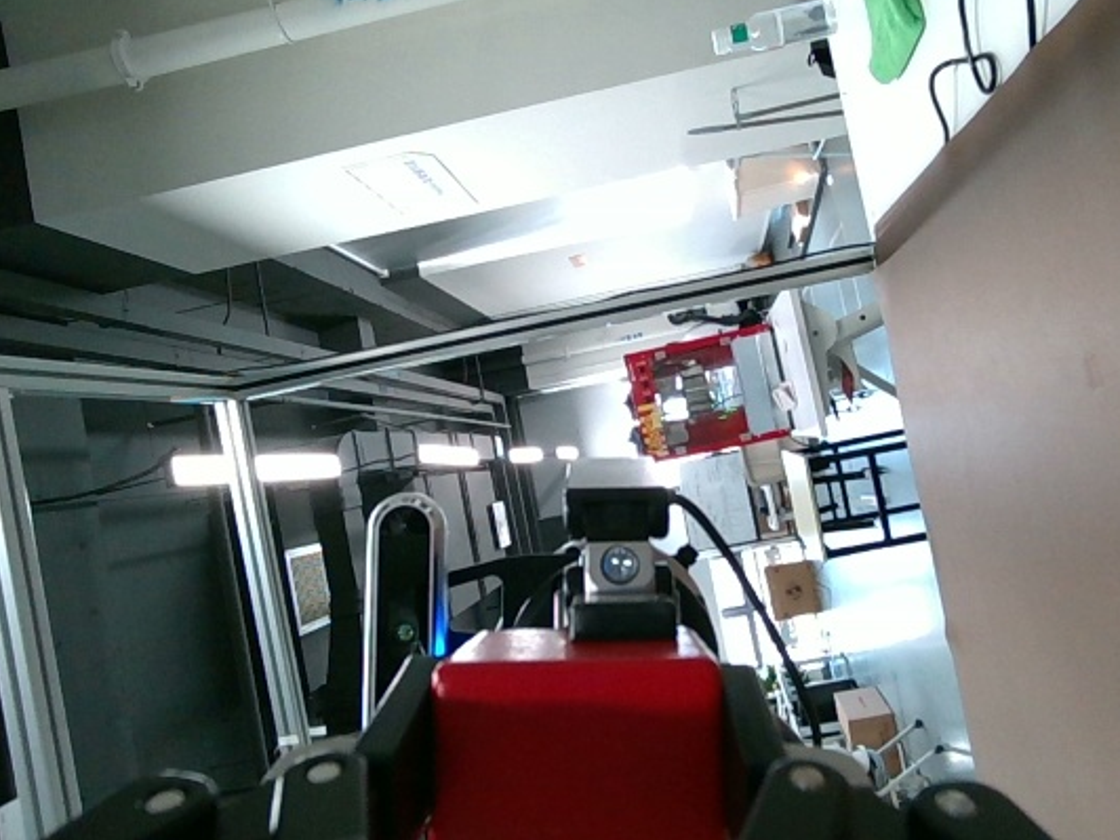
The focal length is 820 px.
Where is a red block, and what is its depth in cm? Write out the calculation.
Position in the image: (580, 750)
Opposite edges: (436, 768), (721, 768)
Size in pixels = 721 − 436 = 285 px
True size ≈ 4.8 cm
Depth = focal length × true size / size in pixels = 820 × 4.8 / 285 = 13.8 cm
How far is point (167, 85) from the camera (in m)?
2.814
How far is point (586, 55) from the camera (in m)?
2.740
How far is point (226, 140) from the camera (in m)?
2.817
